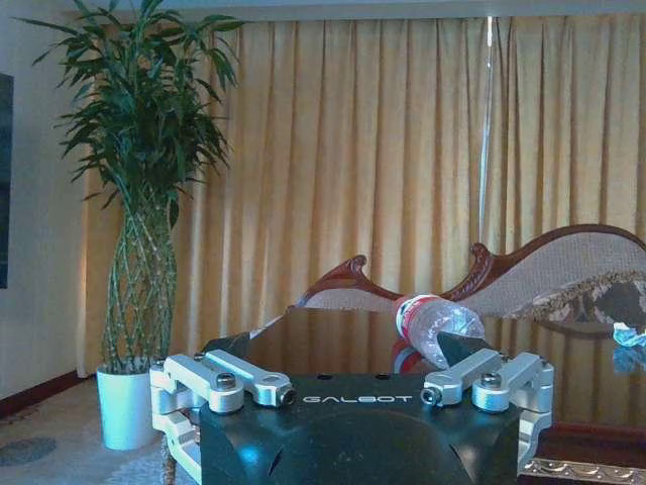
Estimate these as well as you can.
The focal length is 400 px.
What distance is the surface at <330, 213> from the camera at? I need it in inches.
95.7 in
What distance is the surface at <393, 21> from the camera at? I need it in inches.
95.0 in
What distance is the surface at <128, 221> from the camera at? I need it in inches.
69.2 in
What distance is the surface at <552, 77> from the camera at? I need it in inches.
92.6 in
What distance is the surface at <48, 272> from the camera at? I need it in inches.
90.5 in
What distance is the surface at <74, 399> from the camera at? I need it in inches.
88.7 in
